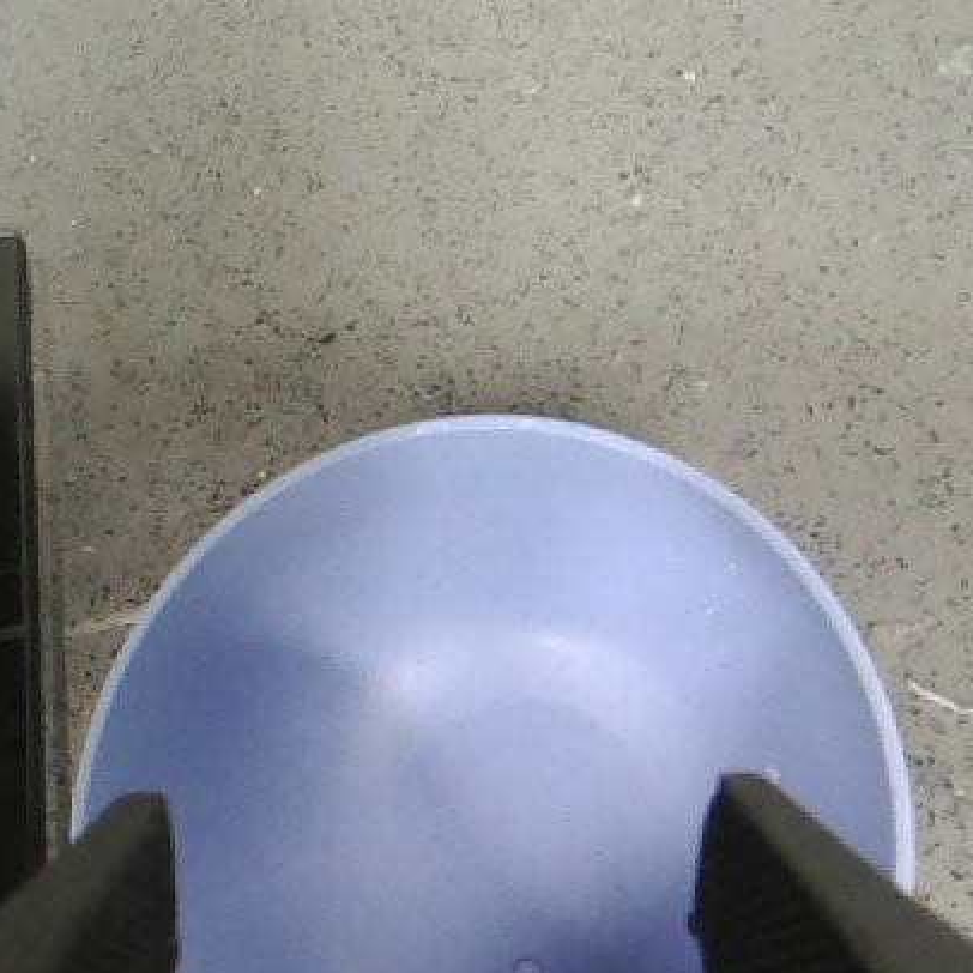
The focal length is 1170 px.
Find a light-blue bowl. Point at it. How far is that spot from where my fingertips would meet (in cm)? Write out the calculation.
Where the fingertips would meet: at (452, 869), depth: about 11.7 cm
Light-blue bowl: at (439, 700), depth: about 28.2 cm
Ahead = object depth - fingertip depth = 28.2 - 11.7 = 16.5 cm
Right of the fingertips: about -0.2 cm
Down from the fingertips: about 0.4 cm
Straight-line distance = sqrt(ahead^2 + right^2 + down^2) = sqrt(16.5^2 + (-0.2)^2 + 0.4^2) = 16.5 cm
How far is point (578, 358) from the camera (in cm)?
31.2
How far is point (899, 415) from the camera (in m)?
0.287
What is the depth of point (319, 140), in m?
0.358
